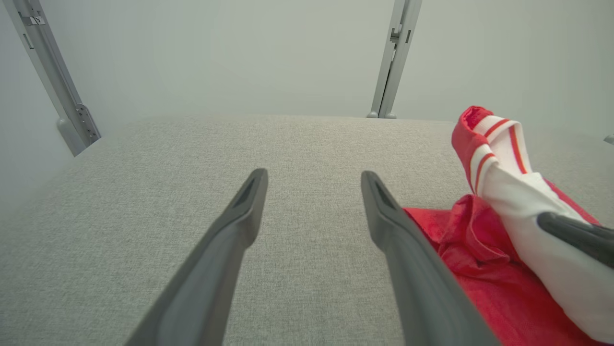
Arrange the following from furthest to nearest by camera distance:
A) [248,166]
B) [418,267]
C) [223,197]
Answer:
[248,166] → [223,197] → [418,267]

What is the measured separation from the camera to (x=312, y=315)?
0.558 ft

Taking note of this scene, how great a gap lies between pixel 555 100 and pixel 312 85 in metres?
0.905

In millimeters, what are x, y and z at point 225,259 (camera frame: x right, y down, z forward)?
(-23, 27, 67)

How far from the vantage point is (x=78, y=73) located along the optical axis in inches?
26.64

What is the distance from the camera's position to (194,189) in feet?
0.856

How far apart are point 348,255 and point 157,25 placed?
2.535 feet

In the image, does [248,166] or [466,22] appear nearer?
[248,166]

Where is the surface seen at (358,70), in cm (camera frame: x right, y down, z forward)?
(16.3, -29.9, 73.9)

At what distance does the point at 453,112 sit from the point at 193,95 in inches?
35.30

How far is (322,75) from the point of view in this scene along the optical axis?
2.428ft

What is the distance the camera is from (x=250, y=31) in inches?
25.80

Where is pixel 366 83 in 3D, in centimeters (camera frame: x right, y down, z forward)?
(19.6, -26.8, 76.8)

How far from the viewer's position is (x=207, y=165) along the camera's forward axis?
29.6cm

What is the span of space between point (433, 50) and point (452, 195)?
2.059ft

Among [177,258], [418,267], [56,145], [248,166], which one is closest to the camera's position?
[418,267]

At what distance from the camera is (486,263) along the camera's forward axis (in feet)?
0.561

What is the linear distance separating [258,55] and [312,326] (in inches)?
27.72

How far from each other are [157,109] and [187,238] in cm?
71.7

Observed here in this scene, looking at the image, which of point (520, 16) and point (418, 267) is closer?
point (418, 267)

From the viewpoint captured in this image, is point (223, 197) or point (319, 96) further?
point (319, 96)

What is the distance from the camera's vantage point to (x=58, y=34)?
2.004 feet

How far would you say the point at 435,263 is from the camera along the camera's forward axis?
2.49 inches
